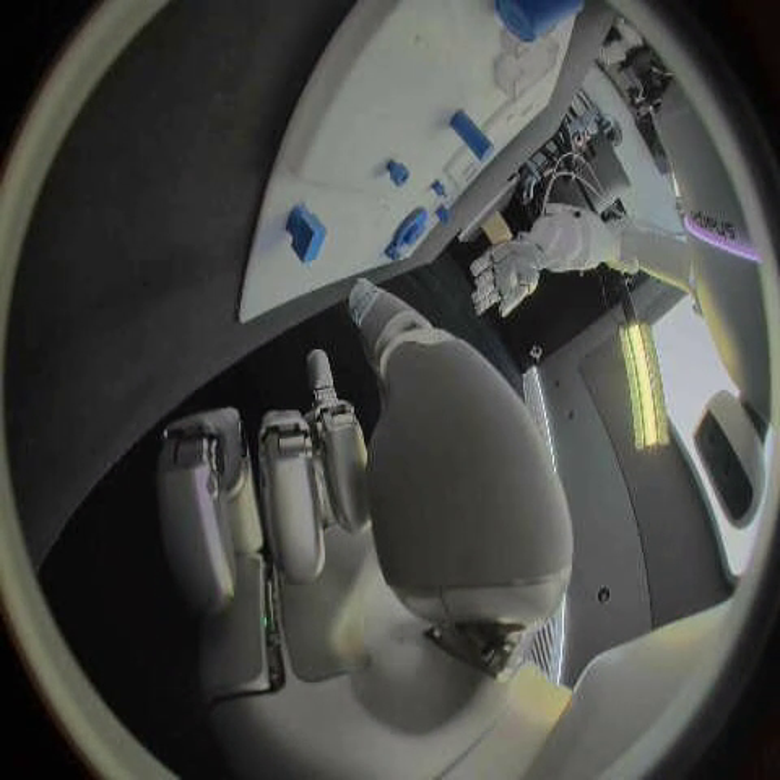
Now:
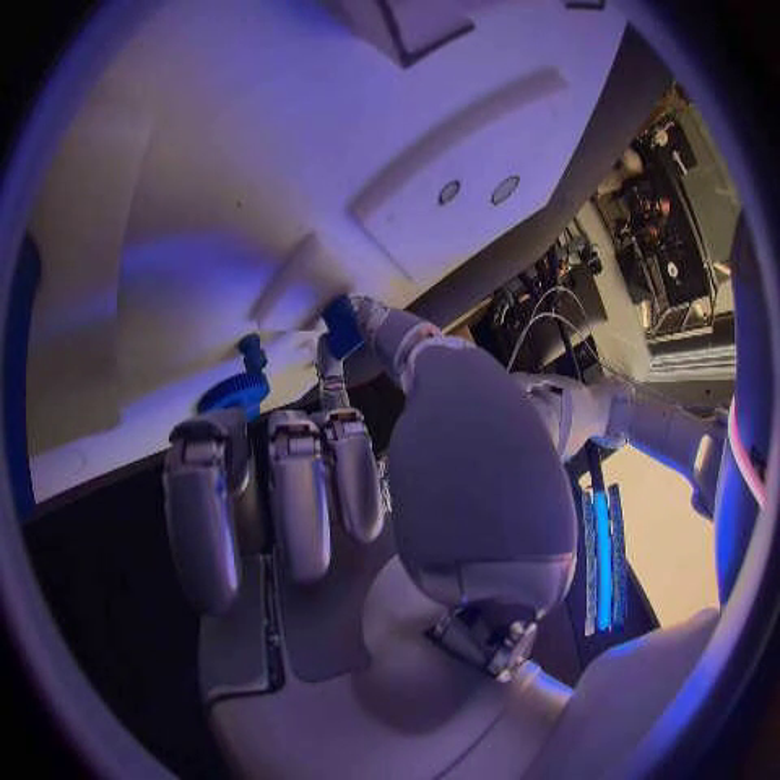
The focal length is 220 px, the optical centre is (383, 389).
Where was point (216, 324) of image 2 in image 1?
[436, 170]
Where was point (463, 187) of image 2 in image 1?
[511, 117]
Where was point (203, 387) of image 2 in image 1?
[408, 211]
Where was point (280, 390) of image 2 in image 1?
hidden
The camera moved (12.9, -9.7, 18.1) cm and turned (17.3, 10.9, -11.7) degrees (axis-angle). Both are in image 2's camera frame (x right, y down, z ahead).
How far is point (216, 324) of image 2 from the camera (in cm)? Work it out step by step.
Same point in image 1: (436, 170)
Lens distortion: too large to triangulate
Depth by eye ≈ 8.5 cm
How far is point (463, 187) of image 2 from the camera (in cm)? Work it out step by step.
Same point in image 1: (511, 117)
Lens distortion: too large to triangulate
Depth by eye ≈ 8.8 cm
